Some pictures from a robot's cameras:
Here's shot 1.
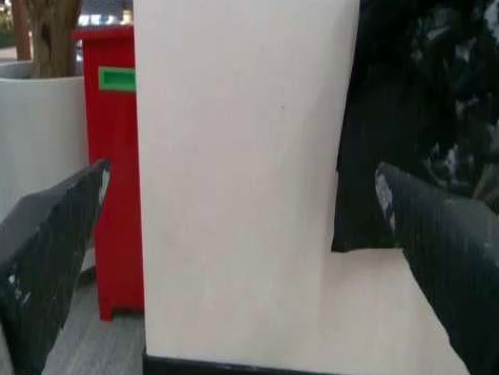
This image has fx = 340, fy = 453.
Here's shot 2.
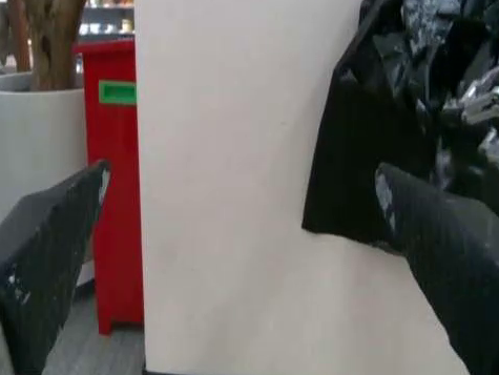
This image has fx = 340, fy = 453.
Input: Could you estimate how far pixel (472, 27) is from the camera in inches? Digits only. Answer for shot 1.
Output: 20.0
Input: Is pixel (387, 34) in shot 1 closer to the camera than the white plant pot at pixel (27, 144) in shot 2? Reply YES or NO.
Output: YES
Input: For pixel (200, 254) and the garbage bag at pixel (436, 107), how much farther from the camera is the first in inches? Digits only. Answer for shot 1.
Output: 5.1
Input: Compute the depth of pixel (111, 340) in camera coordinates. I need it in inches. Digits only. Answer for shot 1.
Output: 34.0
